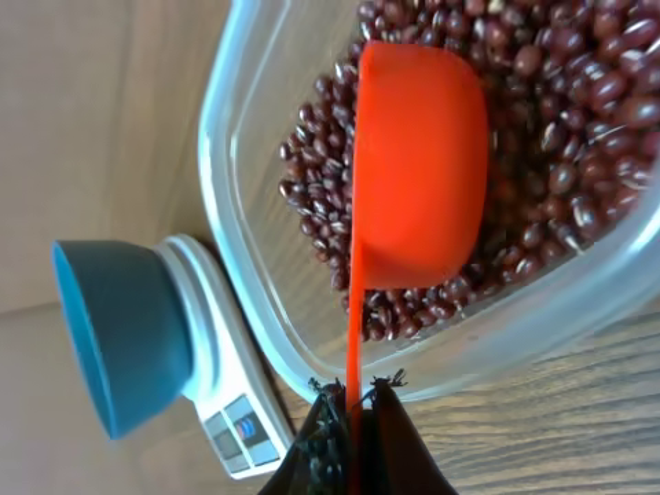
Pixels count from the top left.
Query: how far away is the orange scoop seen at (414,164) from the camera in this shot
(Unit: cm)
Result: roughly 9.8 centimetres
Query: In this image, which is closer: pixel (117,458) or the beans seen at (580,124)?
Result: the beans seen at (580,124)
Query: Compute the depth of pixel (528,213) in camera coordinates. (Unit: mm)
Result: roughly 109 millimetres
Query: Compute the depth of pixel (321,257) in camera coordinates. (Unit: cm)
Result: roughly 17.8 centimetres
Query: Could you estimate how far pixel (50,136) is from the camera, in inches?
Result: roughly 22.1 inches
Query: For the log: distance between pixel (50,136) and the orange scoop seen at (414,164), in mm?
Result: roughly 593 millimetres
